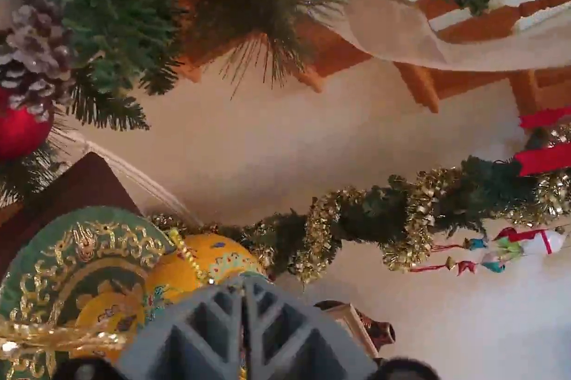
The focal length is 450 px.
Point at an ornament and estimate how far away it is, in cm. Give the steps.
Pixel: (30, 64)
Endpoints: (9, 33), (72, 73)
Apparent size = √((72 - 9)² + (73 - 33)²) = 75 px
Real size ≈ 3.5 cm
Depth = focal length · real size / apparent size = 450 · 3.5 / 75 = 21.0 cm
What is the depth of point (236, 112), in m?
1.070
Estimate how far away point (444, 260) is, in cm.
97.8
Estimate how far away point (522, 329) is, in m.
1.162
